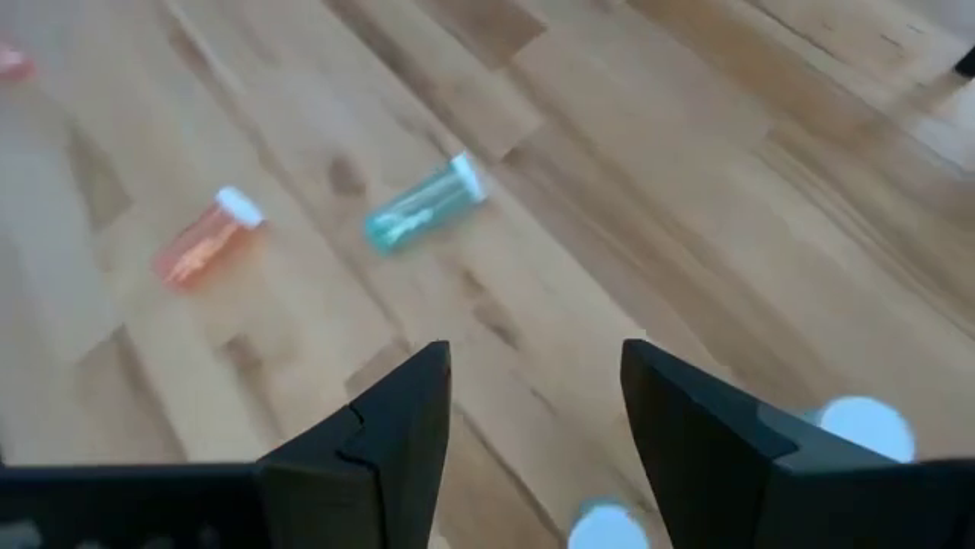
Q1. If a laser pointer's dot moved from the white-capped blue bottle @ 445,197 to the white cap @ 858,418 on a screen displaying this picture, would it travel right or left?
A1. right

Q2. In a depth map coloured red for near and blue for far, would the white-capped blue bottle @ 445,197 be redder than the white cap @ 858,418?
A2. no

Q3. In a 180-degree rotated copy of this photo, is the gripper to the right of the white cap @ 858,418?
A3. yes

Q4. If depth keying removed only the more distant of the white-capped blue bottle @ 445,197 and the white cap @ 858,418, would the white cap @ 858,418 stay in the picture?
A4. yes

